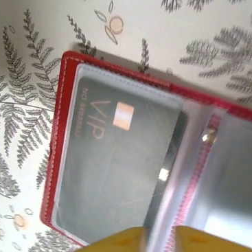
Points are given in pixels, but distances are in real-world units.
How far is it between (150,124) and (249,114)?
1.58 inches

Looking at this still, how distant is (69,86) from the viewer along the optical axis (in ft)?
0.448

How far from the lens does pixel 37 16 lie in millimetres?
149

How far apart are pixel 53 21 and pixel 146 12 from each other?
2.09 inches

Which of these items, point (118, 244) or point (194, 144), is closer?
point (118, 244)

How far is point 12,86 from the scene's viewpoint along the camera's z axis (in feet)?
0.549

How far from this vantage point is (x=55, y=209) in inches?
6.17

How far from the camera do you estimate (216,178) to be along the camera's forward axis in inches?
4.19

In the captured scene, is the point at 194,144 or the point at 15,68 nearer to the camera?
the point at 194,144

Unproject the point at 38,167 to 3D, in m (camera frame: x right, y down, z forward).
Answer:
(-0.053, 0.026, 0.169)

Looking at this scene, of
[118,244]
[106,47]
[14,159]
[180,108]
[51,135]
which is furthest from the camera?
[14,159]

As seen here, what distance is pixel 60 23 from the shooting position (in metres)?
0.142

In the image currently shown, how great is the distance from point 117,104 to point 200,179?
0.160ft

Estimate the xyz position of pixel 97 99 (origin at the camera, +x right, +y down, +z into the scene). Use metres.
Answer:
(-0.012, -0.012, 0.125)

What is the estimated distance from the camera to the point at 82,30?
136mm

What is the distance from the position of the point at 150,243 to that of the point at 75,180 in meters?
0.050

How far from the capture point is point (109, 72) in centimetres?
12.2
